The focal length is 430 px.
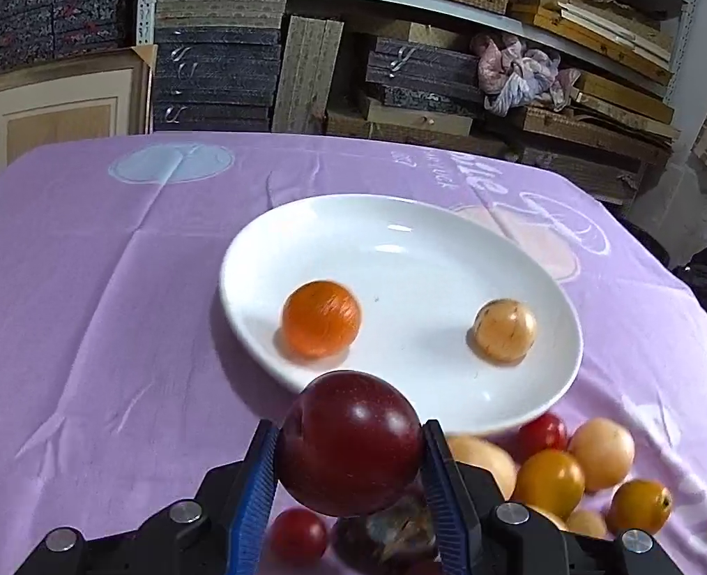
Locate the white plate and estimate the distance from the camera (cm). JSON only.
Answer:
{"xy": [405, 239], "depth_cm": 38.7}

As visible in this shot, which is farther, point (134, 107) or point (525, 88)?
point (525, 88)

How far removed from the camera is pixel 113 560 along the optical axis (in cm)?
5.9

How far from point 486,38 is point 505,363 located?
4.452 ft

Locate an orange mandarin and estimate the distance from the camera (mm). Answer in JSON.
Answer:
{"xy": [321, 317], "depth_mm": 238}

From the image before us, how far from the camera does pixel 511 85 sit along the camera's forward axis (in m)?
1.164

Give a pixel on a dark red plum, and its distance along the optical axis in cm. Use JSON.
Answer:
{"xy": [349, 453], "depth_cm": 9.4}

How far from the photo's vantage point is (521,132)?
1.322 meters

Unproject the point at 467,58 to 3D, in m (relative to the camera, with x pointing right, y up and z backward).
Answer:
(0.368, 0.749, -1.223)

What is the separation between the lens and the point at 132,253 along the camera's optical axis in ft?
1.085

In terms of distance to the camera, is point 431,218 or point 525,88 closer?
point 431,218

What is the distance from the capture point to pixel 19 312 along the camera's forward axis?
0.253 metres

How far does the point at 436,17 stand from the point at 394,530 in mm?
1482

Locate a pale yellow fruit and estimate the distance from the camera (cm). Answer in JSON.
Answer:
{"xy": [504, 331], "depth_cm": 26.7}

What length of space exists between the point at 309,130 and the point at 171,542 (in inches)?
54.98

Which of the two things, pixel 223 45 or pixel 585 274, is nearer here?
pixel 585 274

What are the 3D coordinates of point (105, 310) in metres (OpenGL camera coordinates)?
(-0.178, -0.014, -0.271)

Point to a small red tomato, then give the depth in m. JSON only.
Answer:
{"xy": [298, 535], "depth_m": 0.154}

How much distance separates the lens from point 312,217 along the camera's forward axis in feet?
1.190

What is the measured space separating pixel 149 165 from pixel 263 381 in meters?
0.382

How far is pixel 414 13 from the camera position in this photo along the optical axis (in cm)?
119.9

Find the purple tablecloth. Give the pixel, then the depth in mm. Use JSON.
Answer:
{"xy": [35, 336], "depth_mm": 240}

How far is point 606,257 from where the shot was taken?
485mm
